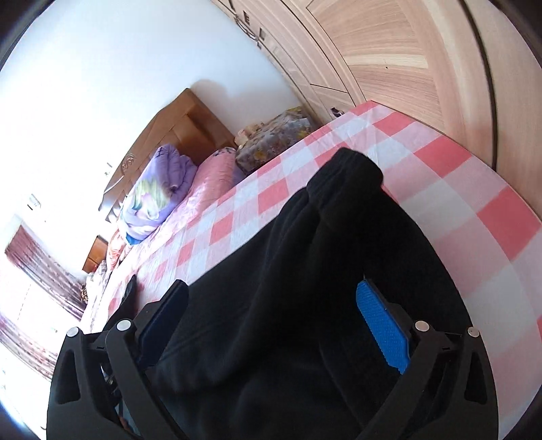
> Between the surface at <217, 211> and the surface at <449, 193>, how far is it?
16.4 inches
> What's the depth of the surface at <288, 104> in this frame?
59.3 inches
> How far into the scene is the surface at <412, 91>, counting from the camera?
7.4 inches
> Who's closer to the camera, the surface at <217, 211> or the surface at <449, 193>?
The surface at <449, 193>
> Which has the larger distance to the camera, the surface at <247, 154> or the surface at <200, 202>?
The surface at <247, 154>
